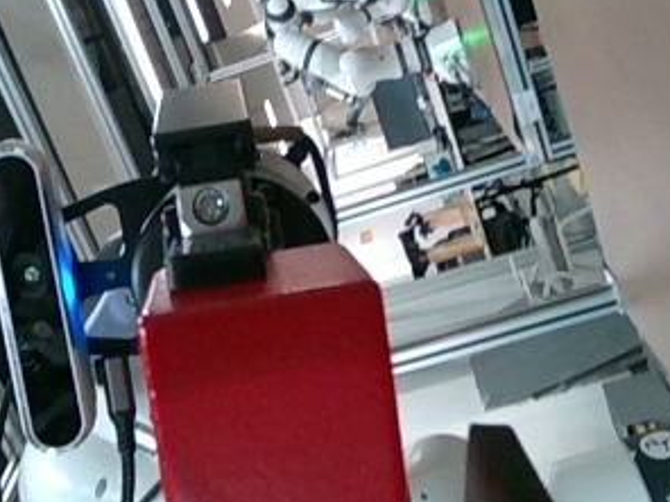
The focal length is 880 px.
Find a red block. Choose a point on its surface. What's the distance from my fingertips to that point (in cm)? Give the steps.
Where the fingertips would meet: at (215, 439), depth ~ 16.4 cm
Red block: at (270, 371), depth ~ 27.3 cm
Forward = object depth - fingertip depth = 27.3 - 16.4 = 10.9 cm
Right of the fingertips ~ 1.0 cm
Down from the fingertips ~ 1.8 cm
Distance = sqrt(forward**2 + right**2 + down**2) = sqrt(10.9**2 + 1.0**2 + 1.8**2) = 11.1 cm
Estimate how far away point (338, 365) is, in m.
0.27
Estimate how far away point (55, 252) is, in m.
0.39
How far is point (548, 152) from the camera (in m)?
2.12
